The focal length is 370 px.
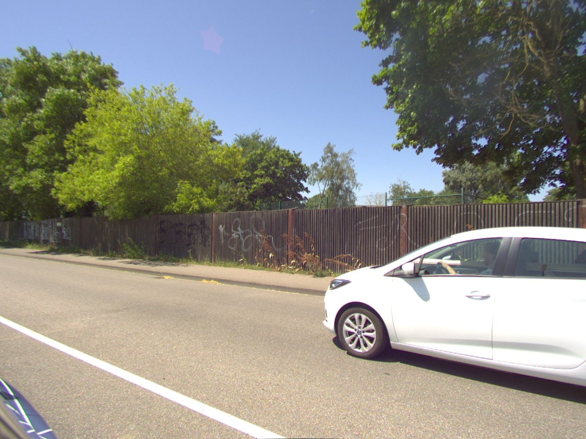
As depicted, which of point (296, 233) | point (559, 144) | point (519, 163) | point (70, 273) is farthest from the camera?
point (559, 144)

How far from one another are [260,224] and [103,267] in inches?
277

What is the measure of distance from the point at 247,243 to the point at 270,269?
1.59 metres

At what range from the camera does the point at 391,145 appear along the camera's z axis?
1586cm

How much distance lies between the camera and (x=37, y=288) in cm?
983

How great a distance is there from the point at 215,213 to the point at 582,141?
16.1 meters

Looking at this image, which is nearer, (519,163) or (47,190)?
(519,163)

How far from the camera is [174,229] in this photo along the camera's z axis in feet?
54.2

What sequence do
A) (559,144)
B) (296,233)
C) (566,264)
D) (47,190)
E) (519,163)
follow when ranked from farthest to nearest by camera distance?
1. (47,190)
2. (559,144)
3. (519,163)
4. (296,233)
5. (566,264)

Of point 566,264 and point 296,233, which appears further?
point 296,233

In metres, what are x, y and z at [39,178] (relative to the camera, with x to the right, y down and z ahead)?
(-13.15, -2.08, 19.43)

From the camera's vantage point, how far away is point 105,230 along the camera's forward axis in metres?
20.4

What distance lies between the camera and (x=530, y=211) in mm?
8177

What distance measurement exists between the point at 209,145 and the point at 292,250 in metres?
9.79

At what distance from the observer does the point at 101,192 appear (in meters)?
15.8

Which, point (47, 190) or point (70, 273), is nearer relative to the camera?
point (70, 273)

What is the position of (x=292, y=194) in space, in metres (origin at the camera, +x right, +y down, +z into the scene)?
(0.00, -4.29, 64.83)

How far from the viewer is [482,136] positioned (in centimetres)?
1514

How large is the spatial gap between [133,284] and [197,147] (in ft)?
31.7

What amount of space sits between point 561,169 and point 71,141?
985 inches

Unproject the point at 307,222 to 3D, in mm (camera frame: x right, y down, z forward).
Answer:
(472, 94, 12030)

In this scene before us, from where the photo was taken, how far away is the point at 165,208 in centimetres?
1696

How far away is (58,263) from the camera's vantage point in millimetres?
17758
